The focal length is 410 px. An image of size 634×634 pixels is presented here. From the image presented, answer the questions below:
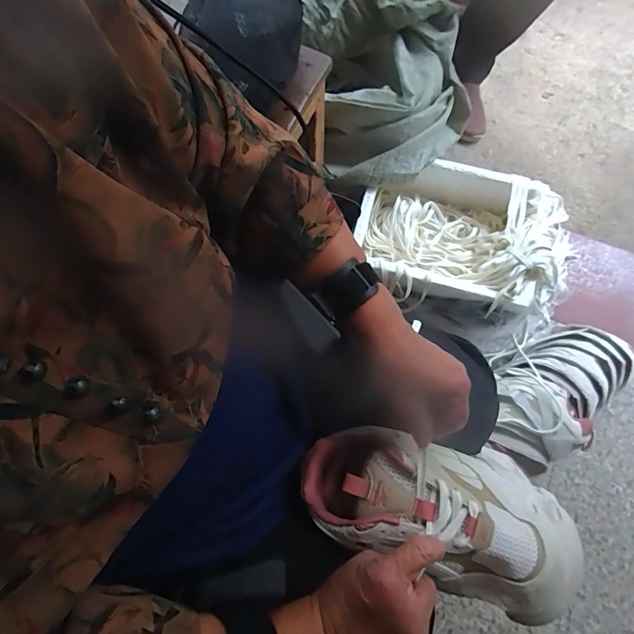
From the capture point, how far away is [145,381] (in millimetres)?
241

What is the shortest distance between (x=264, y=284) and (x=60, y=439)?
0.631 feet

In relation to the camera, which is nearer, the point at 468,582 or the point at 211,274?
the point at 211,274

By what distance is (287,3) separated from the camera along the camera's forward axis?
49.9cm

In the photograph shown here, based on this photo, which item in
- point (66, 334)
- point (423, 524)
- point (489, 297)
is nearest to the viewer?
point (66, 334)

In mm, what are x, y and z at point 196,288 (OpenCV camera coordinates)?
(-76, -18, 255)

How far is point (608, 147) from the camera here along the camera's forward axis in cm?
108.6

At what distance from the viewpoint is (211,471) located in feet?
1.198

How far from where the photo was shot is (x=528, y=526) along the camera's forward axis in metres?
0.364

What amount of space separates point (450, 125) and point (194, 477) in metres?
0.902

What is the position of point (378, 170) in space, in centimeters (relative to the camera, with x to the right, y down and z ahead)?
(11.7, -27.6, 76.8)

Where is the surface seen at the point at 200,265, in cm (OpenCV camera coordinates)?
(-7.4, -3.3, 25.8)

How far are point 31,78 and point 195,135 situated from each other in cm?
10.8

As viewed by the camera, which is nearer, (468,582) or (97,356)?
(97,356)

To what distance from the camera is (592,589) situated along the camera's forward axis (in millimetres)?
775

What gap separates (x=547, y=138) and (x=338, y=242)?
1003mm

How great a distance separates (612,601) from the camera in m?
0.771

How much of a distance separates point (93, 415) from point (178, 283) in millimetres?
86

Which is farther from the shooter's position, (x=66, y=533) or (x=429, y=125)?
(x=429, y=125)

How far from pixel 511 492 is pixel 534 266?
0.455 meters

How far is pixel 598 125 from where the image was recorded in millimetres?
1104

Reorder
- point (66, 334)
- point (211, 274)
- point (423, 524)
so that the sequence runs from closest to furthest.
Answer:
point (66, 334)
point (211, 274)
point (423, 524)

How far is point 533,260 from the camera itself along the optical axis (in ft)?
2.356
